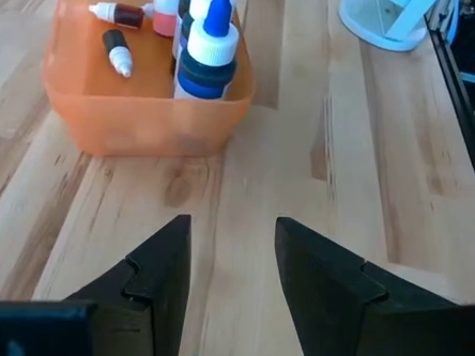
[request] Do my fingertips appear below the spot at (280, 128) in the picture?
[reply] yes
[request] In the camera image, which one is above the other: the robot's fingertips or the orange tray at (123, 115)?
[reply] the orange tray at (123, 115)
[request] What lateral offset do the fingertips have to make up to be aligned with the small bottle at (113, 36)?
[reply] left 9.1 centimeters
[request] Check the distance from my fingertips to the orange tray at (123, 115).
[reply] about 12.7 centimeters
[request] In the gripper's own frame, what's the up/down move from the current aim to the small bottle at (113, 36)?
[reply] up 6.5 centimeters
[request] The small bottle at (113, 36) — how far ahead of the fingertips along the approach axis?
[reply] about 22.0 centimeters
